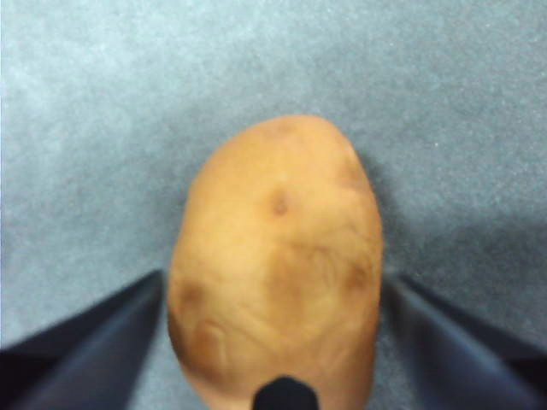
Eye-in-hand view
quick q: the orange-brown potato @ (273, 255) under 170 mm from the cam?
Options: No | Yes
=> Yes
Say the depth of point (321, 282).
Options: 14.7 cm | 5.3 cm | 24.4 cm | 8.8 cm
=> 8.8 cm
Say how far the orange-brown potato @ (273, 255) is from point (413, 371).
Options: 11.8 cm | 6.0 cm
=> 6.0 cm
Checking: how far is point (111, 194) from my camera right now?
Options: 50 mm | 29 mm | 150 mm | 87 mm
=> 150 mm
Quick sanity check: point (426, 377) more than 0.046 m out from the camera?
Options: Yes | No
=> Yes
